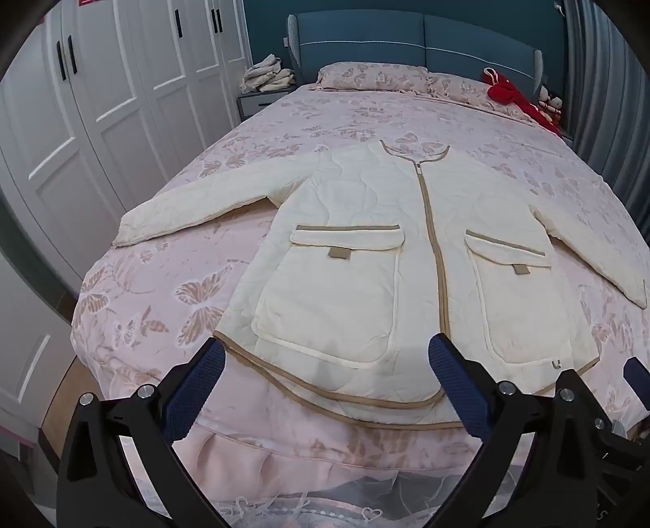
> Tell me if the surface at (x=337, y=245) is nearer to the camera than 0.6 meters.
yes
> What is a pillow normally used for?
It supports the head while someone is resting or sleeping.
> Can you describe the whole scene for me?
A bedroom is seen from a camera with two dark grippers at the bottom of the view. A jacket is spread open-sleeved on a bed with patterned pink bedding. There are white wardrobe doors on the left and a curtain on the right.
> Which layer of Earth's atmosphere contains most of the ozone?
The stratosphere
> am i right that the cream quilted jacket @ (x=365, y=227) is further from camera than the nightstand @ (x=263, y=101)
no
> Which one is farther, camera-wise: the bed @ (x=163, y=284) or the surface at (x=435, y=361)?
the bed @ (x=163, y=284)
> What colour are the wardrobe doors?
White
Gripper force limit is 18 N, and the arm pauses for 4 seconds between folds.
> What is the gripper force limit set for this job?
18 N
